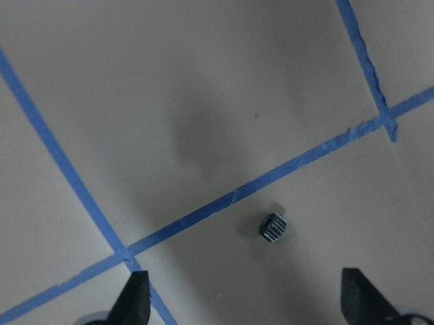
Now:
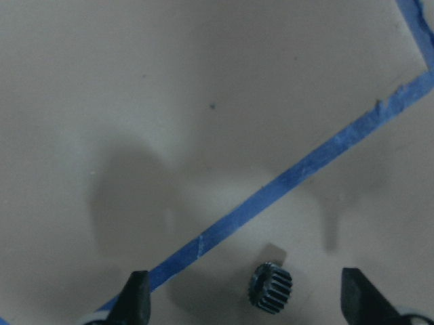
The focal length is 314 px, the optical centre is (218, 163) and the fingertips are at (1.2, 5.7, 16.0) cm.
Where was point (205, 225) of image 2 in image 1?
[239, 184]
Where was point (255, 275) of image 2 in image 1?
[265, 219]
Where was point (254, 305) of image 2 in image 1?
[261, 234]
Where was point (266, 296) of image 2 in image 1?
[269, 230]
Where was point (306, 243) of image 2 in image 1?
[297, 205]
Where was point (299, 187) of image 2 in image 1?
[297, 171]
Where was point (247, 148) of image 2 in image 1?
[270, 143]
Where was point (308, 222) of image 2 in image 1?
[300, 193]
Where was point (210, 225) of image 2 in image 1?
[242, 184]
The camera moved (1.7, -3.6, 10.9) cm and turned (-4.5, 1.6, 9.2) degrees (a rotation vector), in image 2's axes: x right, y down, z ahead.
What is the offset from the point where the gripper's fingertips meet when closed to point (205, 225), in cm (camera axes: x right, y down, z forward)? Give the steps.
In image 1: (239, 184)
Lens distortion: small
With the camera's turn undone = (239, 184) rotated by (4.5, -1.6, -9.2) degrees = (231, 156)
Parallax in y = 156 − 225 = -69 px
Pixels from centre = 156 − 163 = -7 px
Depth = (focal length × move down − pixels from centre × move ahead) / parallax = (314 × (-3.6) − (-7) × 10.9) / (-69) = (-1130.4 − (-76.3)) / (-69) = -1054.1 / (-69) = 15.3 cm
Right of the camera = (x − centre x) × depth / focal length = (205 − 218) × 15.3 / 314 = -0.6 cm
Down from the camera = (y − centre y) × depth / focal length = (225 − 163) × 15.3 / 314 = 3.0 cm
Offset = (right, down, depth) − fingertips = (-0.6, 3.0, 15.3) − (1.2, 5.7, 16.0) = (-1.8, -2.7, -0.7) cm
Between the fingers? no
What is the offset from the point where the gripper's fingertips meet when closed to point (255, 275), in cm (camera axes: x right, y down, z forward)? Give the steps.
In image 1: (265, 219)
Lens distortion: small
With the camera's turn undone = (265, 219) rotated by (4.5, -1.6, -9.2) degrees = (262, 186)
Parallax in y = 186 − 275 = -89 px
Pixels from centre = 186 − 163 = 23 px
Depth = (focal length × move down − pixels from centre × move ahead) / parallax = (314 × (-3.6) − 23 × 10.9) / (-89) = (-1130.4 − 250.7) / (-89) = -1381.1 / (-89) = 15.5 cm
Right of the camera = (x − centre x) × depth / focal length = (255 − 218) × 15.5 / 314 = 1.8 cm
Down from the camera = (y − centre y) × depth / focal length = (275 − 163) × 15.5 / 314 = 5.5 cm
Offset = (right, down, depth) − fingertips = (1.8, 5.5, 15.5) − (1.2, 5.7, 16.0) = (0.6, -0.2, -0.5) cm
Between the fingers? yes
